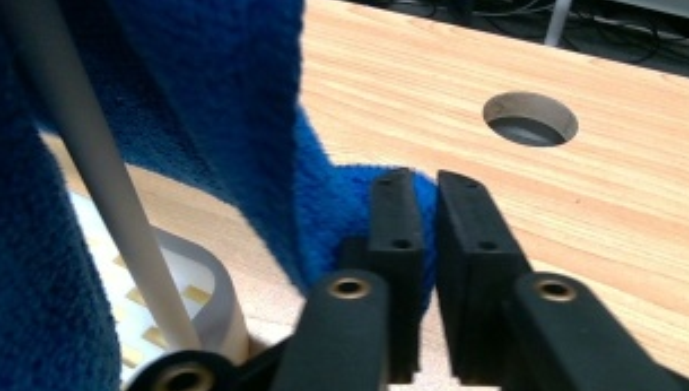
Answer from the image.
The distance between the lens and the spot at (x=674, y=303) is 17cm.
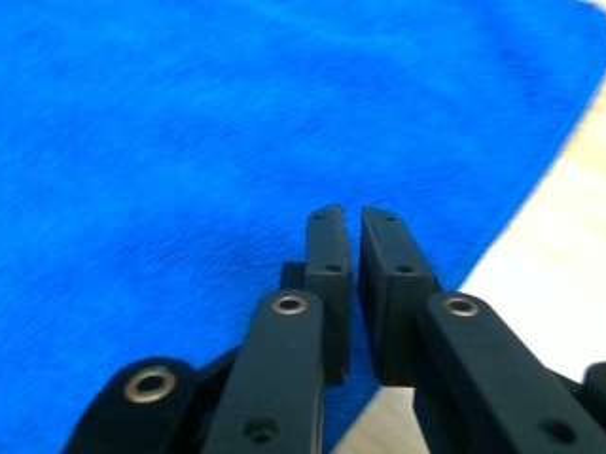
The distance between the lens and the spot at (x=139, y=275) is 13cm.
